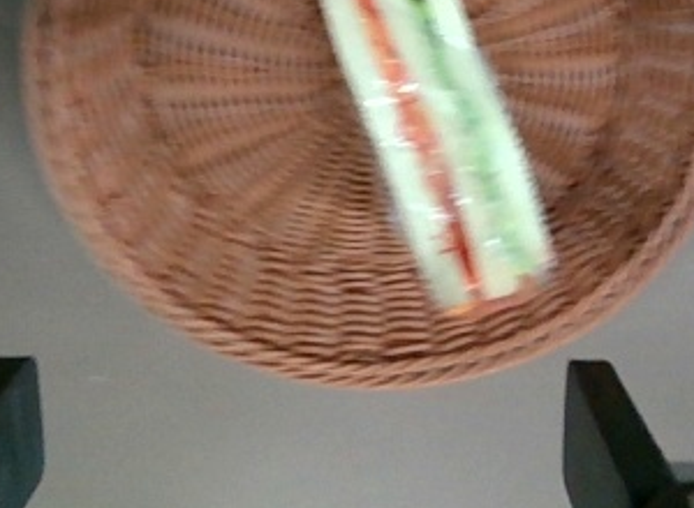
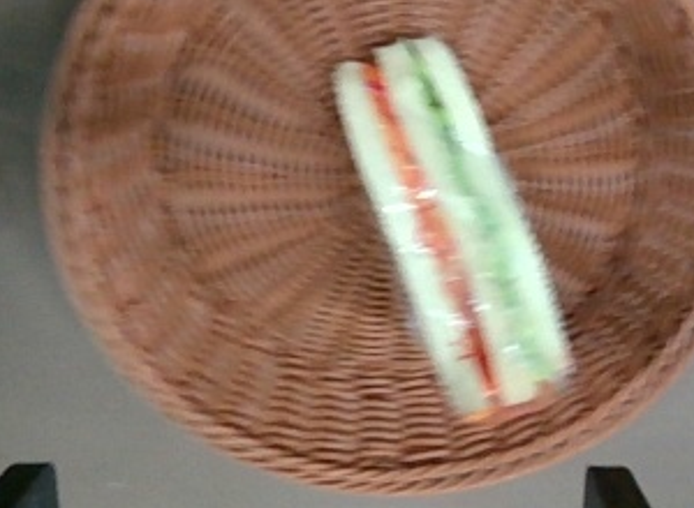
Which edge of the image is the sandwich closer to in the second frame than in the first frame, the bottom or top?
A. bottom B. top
A
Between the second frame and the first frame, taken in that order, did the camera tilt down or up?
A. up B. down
B
